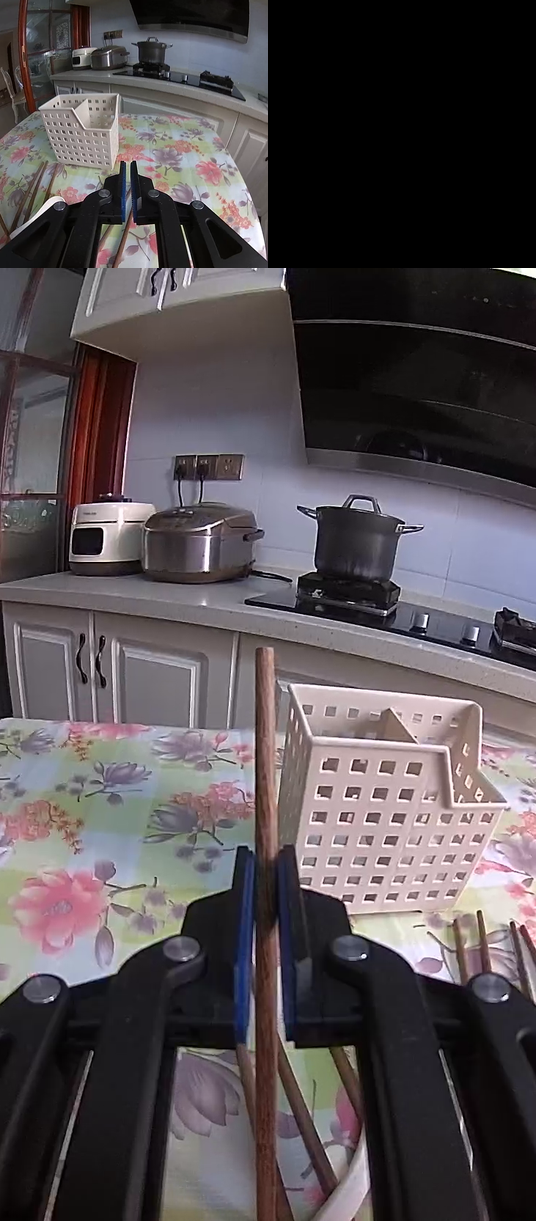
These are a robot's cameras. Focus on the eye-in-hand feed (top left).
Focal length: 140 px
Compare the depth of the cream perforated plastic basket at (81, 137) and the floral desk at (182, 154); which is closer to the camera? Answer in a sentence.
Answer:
That's the cream perforated plastic basket.
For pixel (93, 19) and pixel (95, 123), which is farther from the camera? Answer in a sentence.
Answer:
The farther one is pixel (93, 19).
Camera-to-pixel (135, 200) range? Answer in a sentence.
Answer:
I'd say 7.9 cm.
